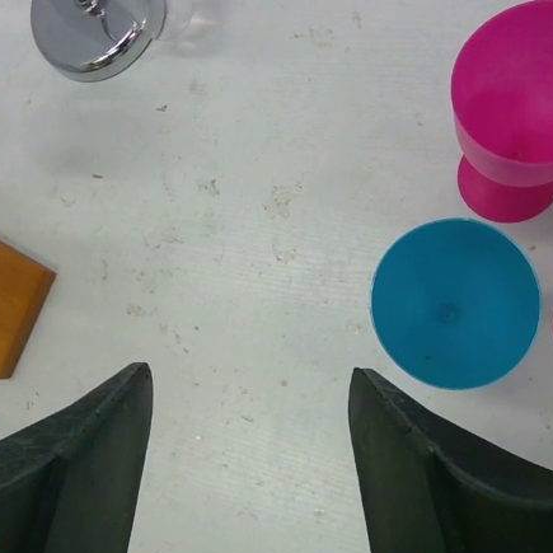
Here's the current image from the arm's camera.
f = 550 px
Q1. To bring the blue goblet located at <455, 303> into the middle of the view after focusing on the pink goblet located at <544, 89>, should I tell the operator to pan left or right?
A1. Left.

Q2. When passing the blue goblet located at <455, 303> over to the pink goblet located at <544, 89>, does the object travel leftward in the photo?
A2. No.

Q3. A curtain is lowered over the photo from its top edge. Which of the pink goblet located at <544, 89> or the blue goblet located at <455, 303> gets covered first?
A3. The pink goblet.

